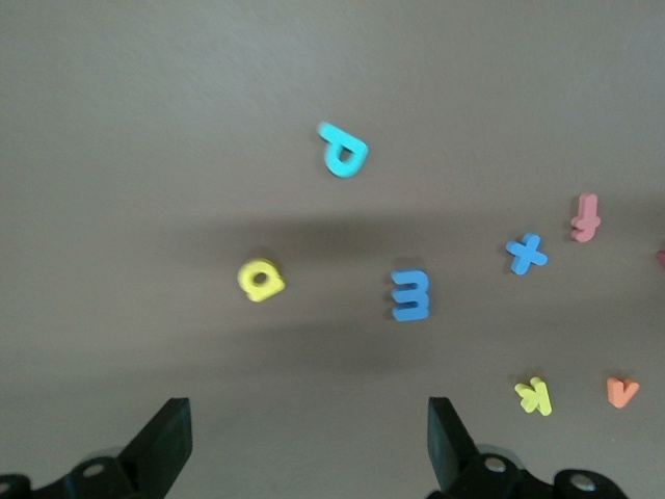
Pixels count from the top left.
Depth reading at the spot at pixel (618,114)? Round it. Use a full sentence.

Along the camera's viewing axis, the spot at pixel (618,114) is 27 centimeters out.

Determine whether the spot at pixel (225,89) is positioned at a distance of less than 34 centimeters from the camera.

yes

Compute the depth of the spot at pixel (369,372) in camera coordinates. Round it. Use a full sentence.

By my estimate, the spot at pixel (369,372) is 30 centimeters from the camera.

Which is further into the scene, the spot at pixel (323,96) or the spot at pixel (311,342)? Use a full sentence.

In this photo, of the spot at pixel (323,96) and the spot at pixel (311,342), the more distant one is the spot at pixel (311,342).

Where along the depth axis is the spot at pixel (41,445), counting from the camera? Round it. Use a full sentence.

The camera is separated from the spot at pixel (41,445) by 28 centimeters.

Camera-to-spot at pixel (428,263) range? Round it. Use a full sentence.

In this image, the depth of the spot at pixel (428,263) is roughly 28 centimeters.

